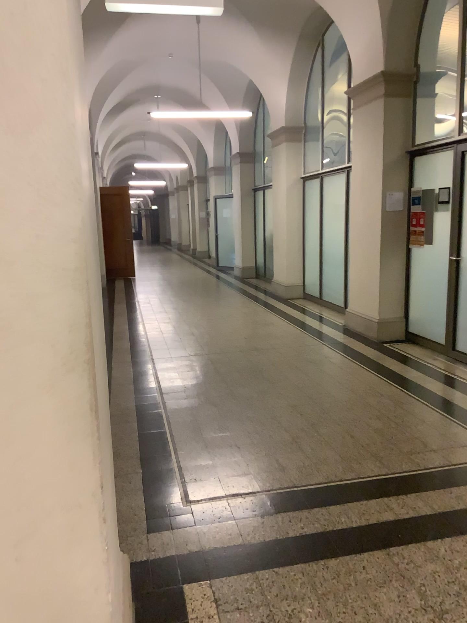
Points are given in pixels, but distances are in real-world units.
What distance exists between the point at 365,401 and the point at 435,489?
1.37 meters

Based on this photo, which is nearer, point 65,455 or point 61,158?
point 61,158

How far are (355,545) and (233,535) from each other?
57 centimetres

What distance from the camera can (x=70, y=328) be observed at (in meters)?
1.07

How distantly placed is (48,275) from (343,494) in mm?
2295

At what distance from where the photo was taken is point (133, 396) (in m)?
4.39

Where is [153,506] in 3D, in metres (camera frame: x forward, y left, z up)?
(2.72, 0.42, -1.06)

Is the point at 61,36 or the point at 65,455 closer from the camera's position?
the point at 61,36

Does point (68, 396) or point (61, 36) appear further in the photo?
point (68, 396)

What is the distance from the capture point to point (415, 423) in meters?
3.73

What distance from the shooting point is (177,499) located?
110 inches

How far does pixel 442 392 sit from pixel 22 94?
412 centimetres

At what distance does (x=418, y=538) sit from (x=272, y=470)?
0.93 metres

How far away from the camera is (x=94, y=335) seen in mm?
1153

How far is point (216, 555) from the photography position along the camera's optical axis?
2.34 metres

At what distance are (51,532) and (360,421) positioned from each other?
302 centimetres

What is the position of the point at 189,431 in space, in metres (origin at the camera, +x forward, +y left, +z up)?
(3.69, 0.30, -0.90)

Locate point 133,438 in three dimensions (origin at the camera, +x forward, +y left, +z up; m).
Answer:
(3.59, 0.68, -0.92)

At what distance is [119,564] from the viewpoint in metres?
1.51

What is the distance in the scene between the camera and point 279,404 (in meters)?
4.19

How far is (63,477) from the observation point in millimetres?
1105
